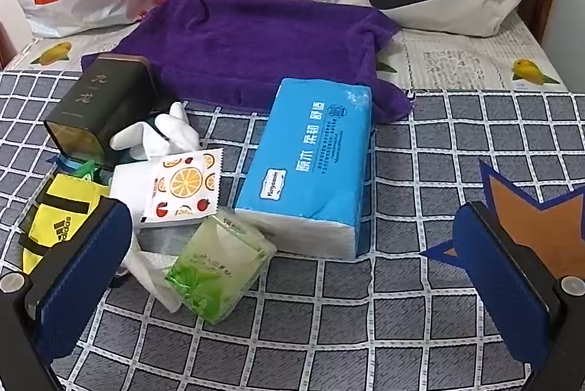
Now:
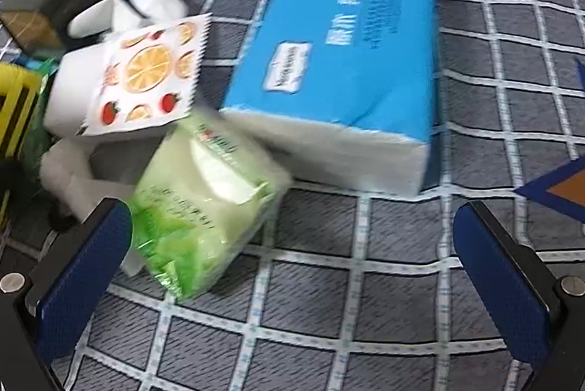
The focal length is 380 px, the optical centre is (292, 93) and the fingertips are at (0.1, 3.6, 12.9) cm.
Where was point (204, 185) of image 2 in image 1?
[225, 252]
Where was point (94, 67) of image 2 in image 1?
[143, 177]
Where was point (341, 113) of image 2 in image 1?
[304, 211]
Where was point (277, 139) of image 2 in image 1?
[266, 226]
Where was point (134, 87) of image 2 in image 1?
[178, 194]
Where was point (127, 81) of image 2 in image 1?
[173, 190]
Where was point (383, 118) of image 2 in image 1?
[328, 213]
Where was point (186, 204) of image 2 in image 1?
[215, 263]
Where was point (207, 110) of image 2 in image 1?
[226, 209]
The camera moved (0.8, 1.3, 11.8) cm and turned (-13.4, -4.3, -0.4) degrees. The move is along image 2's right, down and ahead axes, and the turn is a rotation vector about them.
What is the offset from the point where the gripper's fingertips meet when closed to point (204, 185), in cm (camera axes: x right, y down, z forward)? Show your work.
Match in image 1: (225, 252)
Lens distortion: too large to triangulate
Estimated depth ≈ 14.3 cm
Right of the camera ≈ -3.5 cm
Down from the camera ≈ 3.6 cm
Offset = (right, down, depth) − fingertips = (-3.5, 3.6, 14.3) − (0.1, 3.6, 12.9) = (-3.6, 0.0, 1.4) cm
If I closed now, would that point be between the fingertips? maybe
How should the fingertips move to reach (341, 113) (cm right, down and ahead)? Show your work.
Match in image 1: (304, 211)
Lens distortion: too large to triangulate
Estimated depth ≈ 14.7 cm
Right of the camera = (x − centre x) × depth / focal length = (341 − 292) × 14.7 / 380 = 1.9 cm
Down from the camera = (y − centre y) × depth / focal length = (113 − 93) × 14.7 / 380 = 0.8 cm
Offset = (right, down, depth) − fingertips = (1.9, 0.8, 14.7) − (0.1, 3.6, 12.9) = (1.8, -2.8, 1.8) cm
If I closed now, would that point be between the fingertips? no
